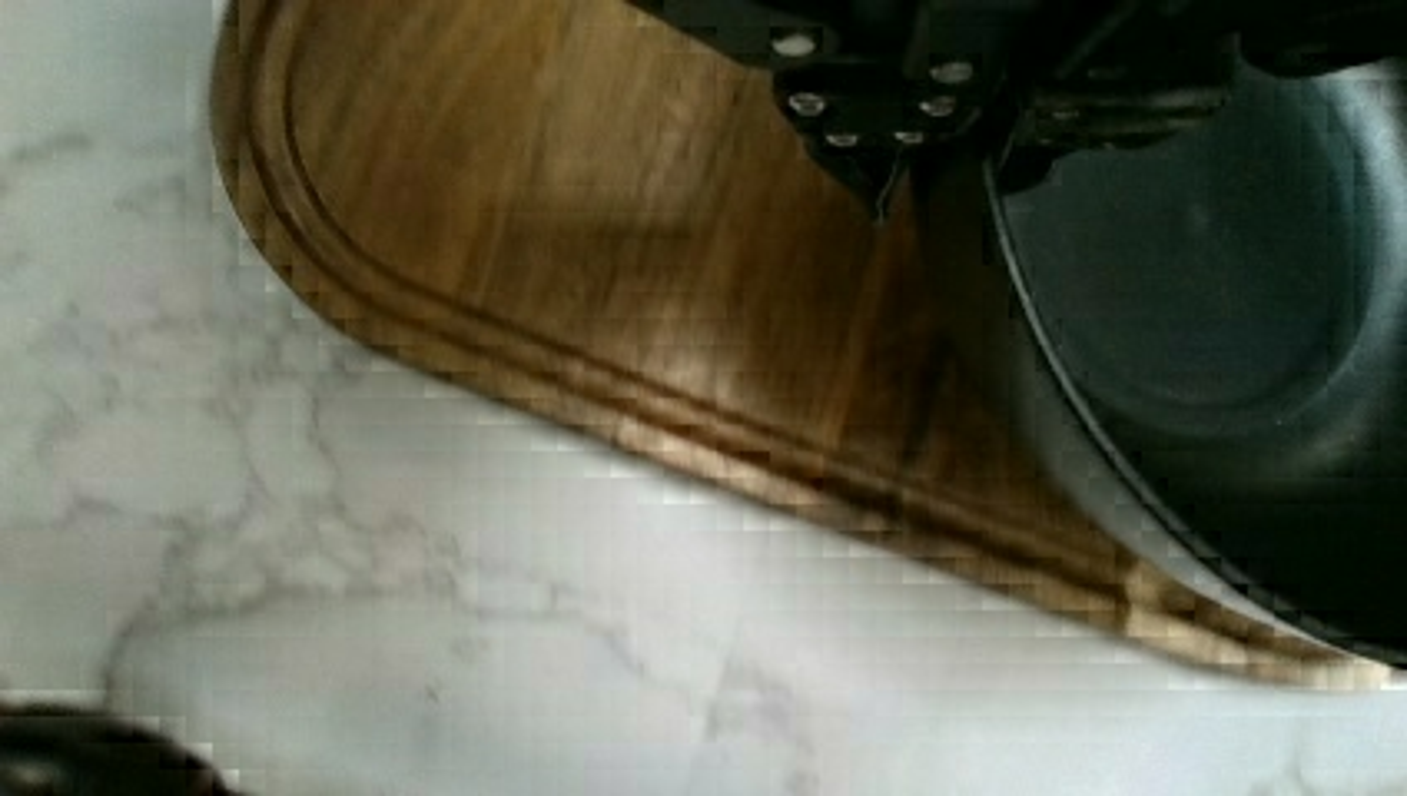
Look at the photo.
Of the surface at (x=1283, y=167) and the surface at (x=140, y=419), the surface at (x=1283, y=167) is higher.
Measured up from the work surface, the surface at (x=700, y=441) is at 15 millimeters.
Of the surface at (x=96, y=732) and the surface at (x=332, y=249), the surface at (x=96, y=732) is higher.
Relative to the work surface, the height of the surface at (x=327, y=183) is 16 millimeters.
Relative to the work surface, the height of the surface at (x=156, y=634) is 0 millimeters.
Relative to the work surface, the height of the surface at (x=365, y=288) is 15 millimeters.
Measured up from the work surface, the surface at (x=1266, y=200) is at 26 millimeters.
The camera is 233 millimeters above the work surface.
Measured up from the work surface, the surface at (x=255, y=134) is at 15 millimeters.
